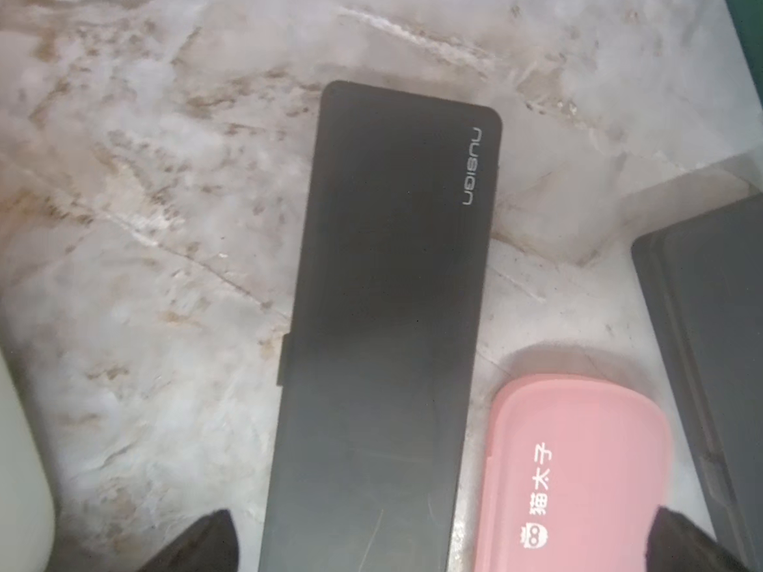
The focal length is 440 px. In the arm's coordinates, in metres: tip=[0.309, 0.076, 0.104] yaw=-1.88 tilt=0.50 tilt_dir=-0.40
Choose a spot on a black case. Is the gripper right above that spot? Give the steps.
Black case: pixel (383, 340)
Where the gripper would land: (437, 438)
Offset right in the picture ~ -0.020 m
Offset up in the picture ~ 0.034 m
Picture right, in the arm's axes = (cos(yaw), sin(yaw)) = (cos(-1.88), sin(-1.88)) = (-0.304, -0.953)
Picture up, in the arm's axes = (-sin(yaw), cos(yaw)) = (0.953, -0.304)
Move = offset right * picture right + offset up * picture up = -0.020 * (-0.304, -0.953) + 0.034 * (0.953, -0.304) = (0.038, 0.009) m
New position = tip + move = (0.309, 0.076) + (0.038, 0.009) = (0.347, 0.085) m
Distance to move = sqrt(0.038**2 + 0.009**2) = 0.039 m
Lined up (within 0.02 m)? 0.039 >= 0.02, so no
